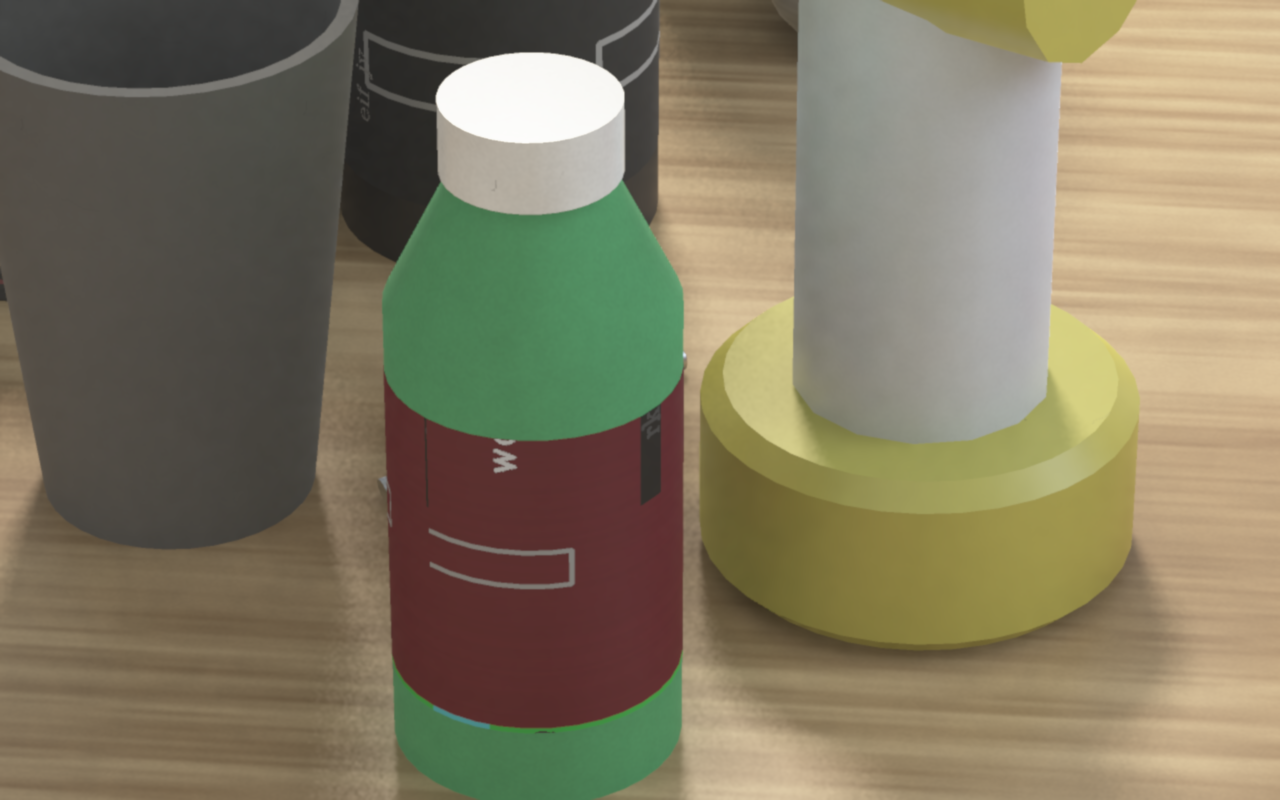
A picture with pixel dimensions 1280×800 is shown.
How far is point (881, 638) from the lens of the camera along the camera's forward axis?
0.944 meters

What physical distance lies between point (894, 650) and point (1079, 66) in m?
0.220

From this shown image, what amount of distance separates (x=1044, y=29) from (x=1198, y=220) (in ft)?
0.651

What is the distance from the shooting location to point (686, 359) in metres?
1.025

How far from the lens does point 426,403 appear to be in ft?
2.873

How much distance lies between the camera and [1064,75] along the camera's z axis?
1128mm

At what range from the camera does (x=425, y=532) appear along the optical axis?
2.918 ft

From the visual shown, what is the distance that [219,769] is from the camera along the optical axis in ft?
3.014

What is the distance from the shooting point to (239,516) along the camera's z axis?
3.201 ft

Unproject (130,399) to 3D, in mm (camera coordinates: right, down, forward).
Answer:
(-90, 0, 956)

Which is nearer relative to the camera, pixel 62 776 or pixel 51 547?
pixel 62 776

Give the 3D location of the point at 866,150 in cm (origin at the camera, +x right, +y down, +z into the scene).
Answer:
(3.8, -4.2, 91.4)

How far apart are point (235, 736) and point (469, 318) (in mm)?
102

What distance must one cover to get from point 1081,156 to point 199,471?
0.731 feet

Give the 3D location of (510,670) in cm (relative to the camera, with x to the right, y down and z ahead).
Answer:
(-2.1, 4.5, 89.5)

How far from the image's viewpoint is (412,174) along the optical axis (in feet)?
3.443

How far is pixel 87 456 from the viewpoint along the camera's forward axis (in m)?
0.968

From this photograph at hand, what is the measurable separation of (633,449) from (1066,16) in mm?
101

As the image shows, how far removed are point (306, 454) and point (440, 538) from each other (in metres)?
0.100
